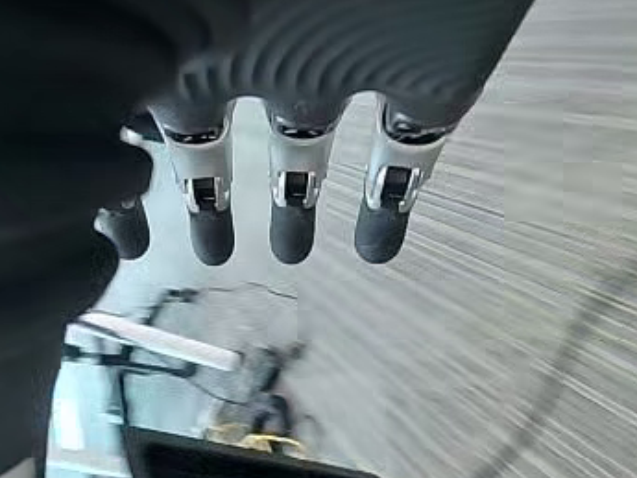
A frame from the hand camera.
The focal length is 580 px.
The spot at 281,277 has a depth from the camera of 128.1 cm.
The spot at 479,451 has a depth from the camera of 77.5 cm.
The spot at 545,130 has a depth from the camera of 90.0 cm.
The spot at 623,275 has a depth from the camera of 73.5 cm.
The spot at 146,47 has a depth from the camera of 6.3 cm.
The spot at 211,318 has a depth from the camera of 147.5 cm.
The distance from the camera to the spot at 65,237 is 6.1 cm.
